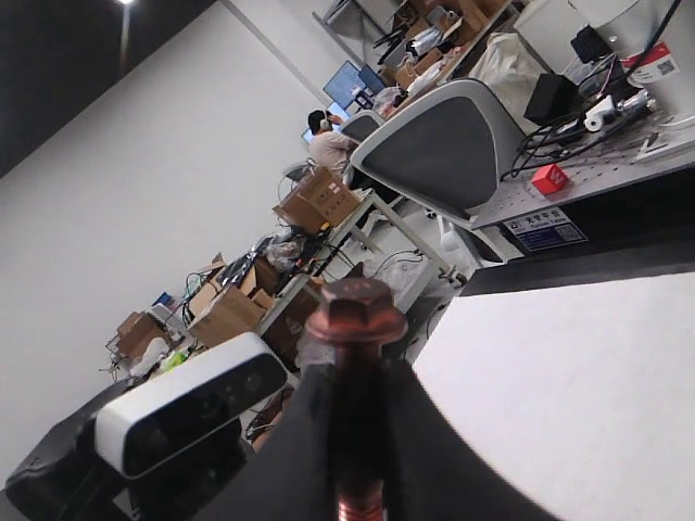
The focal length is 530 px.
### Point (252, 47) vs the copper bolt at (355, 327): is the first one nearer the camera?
No

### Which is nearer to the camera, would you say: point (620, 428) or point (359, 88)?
point (620, 428)

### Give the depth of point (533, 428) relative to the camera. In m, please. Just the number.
0.56

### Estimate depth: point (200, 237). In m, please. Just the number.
4.61

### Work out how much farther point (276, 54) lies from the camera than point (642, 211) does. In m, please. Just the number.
4.35

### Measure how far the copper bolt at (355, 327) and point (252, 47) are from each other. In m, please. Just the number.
5.32

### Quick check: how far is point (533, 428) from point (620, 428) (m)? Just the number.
0.10

